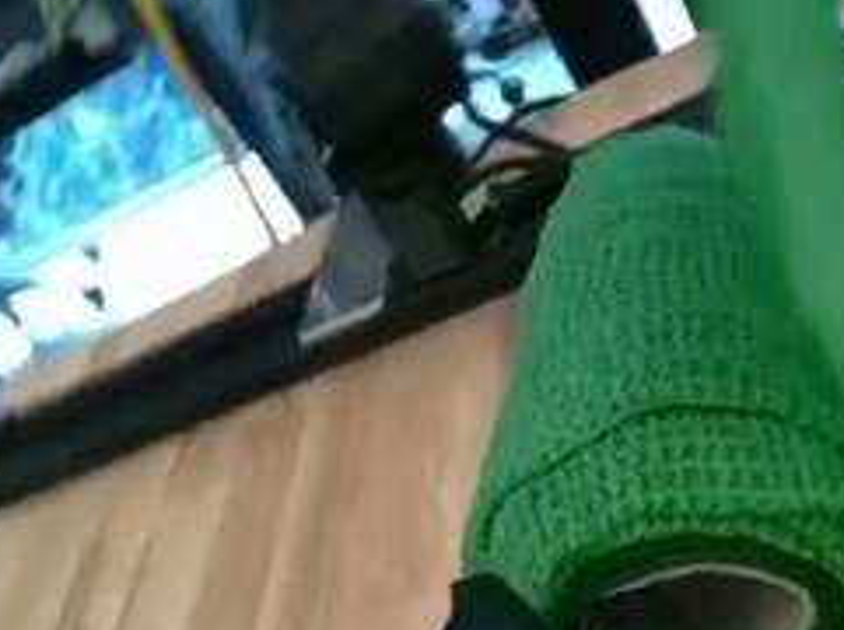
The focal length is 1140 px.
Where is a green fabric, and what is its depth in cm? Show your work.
Pixel: (681, 446)
Opposite edges: (468, 545), (834, 385)
Size in the image = sqrt((834 - 468)^2 + (545 - 385)^2) = 399 px
Real size: about 3.8 cm
Distance from the camera = focal length * real size / size in the image = 1140 * 3.8 / 399 = 10.9 cm
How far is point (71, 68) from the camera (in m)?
1.768
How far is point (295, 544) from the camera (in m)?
0.494
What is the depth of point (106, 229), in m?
3.730
